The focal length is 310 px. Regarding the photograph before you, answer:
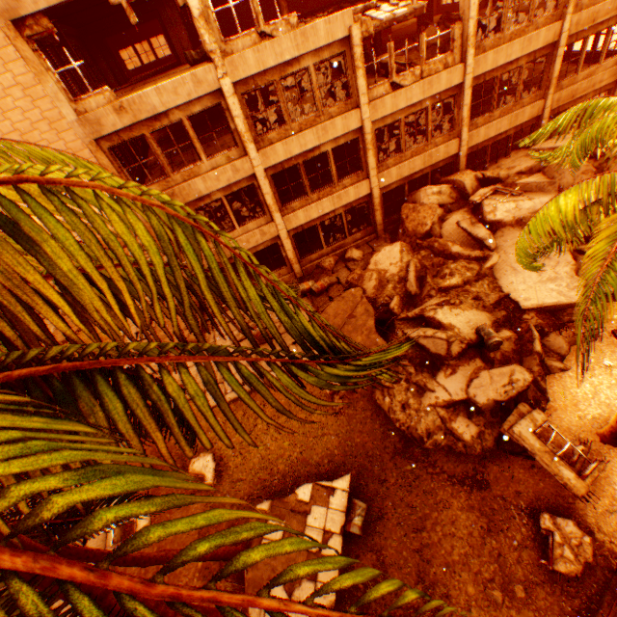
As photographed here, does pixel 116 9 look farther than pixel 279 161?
Yes

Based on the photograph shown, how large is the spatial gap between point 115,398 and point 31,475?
56cm

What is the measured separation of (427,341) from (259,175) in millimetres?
9294

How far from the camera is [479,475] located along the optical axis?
358 inches

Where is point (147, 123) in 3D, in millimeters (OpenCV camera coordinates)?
(-5524, -6354, 10617)

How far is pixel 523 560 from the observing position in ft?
24.4

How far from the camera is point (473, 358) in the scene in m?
10.8

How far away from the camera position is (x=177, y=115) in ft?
35.3

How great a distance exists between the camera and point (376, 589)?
1.16m

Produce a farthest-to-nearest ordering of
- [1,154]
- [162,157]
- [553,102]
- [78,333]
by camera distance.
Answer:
[78,333], [553,102], [162,157], [1,154]

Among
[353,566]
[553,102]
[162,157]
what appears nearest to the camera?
[353,566]

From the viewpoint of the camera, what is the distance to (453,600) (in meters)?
7.37

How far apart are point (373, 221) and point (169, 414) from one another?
628 inches

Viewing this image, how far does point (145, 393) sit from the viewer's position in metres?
3.37

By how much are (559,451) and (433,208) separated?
10.5 m

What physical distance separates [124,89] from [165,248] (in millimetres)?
20725

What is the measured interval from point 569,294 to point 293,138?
12.0 meters

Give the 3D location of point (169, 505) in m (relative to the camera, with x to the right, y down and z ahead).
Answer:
(-0.47, 0.67, 1.05)

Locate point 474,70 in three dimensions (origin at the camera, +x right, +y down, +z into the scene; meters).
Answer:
(7.22, -10.32, 13.40)

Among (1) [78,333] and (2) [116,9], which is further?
(1) [78,333]

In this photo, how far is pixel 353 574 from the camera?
118 cm

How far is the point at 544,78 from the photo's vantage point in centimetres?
1495
